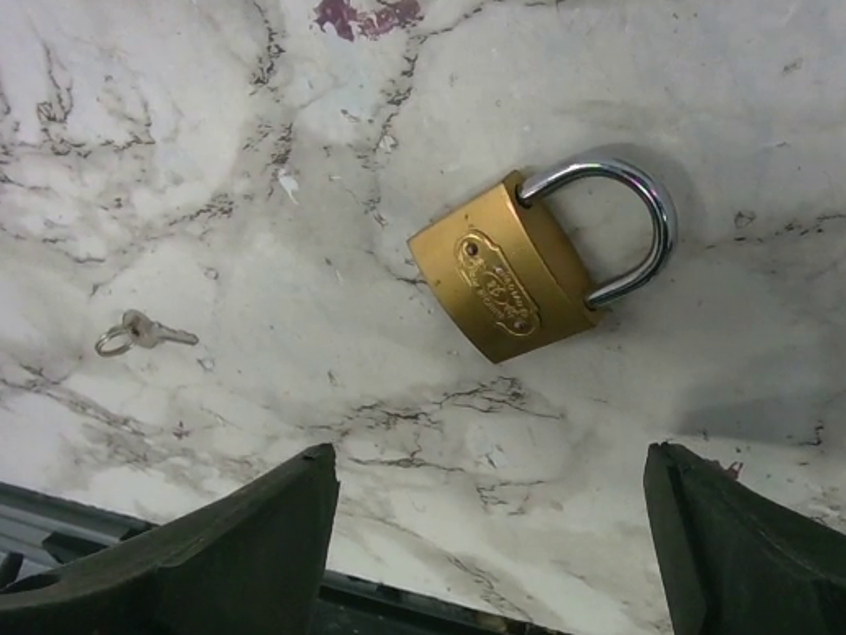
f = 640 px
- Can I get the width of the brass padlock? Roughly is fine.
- 36 mm
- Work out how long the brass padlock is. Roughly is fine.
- 55 mm
